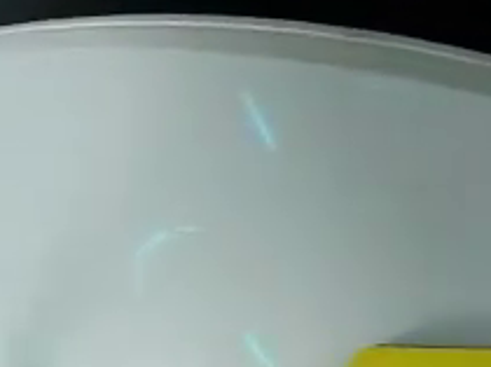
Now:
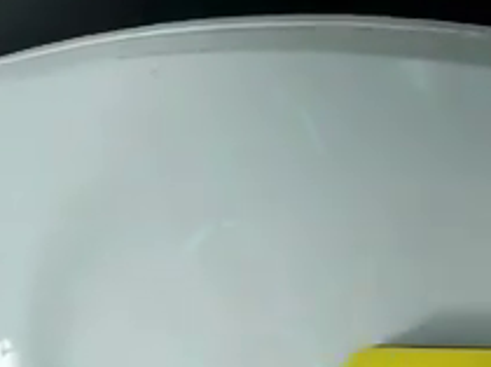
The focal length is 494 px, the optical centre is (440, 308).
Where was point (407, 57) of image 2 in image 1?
[195, 50]
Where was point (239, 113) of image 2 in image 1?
[70, 101]
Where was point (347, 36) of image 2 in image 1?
[158, 33]
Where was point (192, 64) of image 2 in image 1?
[54, 58]
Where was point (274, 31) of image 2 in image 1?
[111, 30]
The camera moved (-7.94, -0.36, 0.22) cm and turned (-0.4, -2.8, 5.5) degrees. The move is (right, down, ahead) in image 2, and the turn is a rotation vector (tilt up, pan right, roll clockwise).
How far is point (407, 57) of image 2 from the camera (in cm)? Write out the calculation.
In image 1: (195, 50)
Lens distortion: too large to triangulate
Depth ≈ 14.6 cm
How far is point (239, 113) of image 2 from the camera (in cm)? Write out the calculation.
In image 1: (70, 101)
Lens distortion: too large to triangulate
Depth ≈ 14.6 cm
